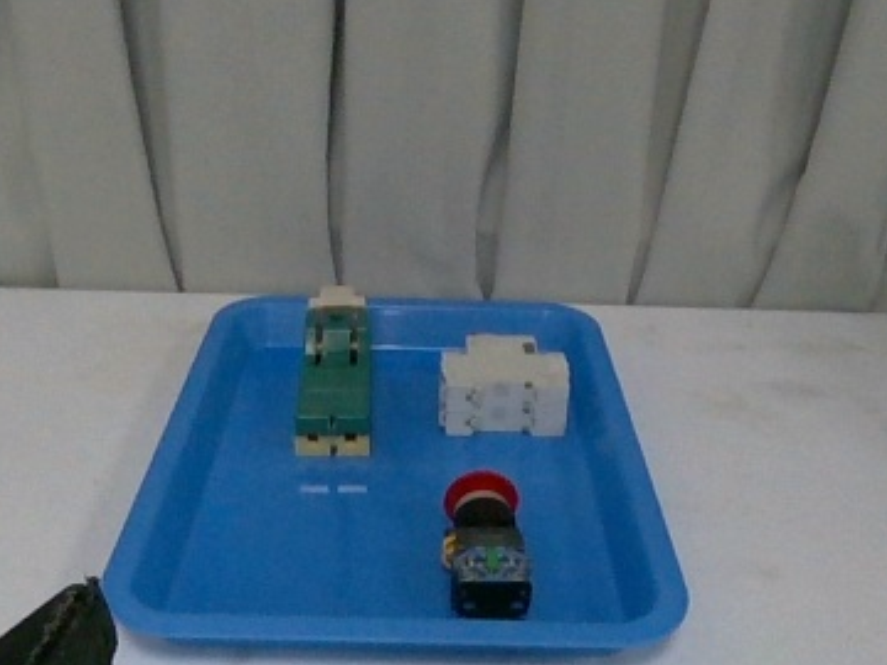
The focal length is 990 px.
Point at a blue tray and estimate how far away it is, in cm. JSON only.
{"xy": [250, 545], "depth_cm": 51.7}
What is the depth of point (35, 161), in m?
0.704
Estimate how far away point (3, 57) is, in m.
0.664
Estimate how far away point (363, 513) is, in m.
0.539
